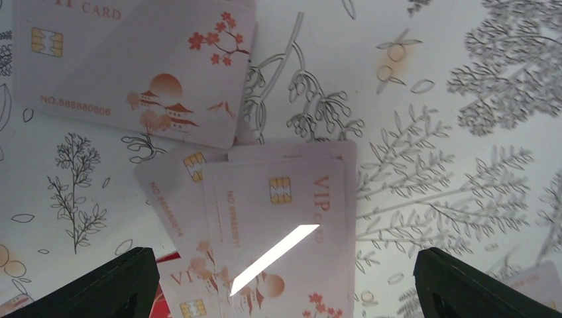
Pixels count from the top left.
**Compute the depth of the point at (242,117) in camera coordinates. (Unit: centimetres) Round it. Return JSON.**
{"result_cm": 12}

**I need to know if the point at (472,116) is closer than 29 centimeters to the camera. Return JSON.**
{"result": true}

**Let me know the depth of the point at (51,252). (Unit: centimetres) Round it. Return JSON.**
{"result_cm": 13}

**What depth does the camera see the point at (431,199) at? (Unit: centimetres) Round it. Return JSON.**
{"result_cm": 13}

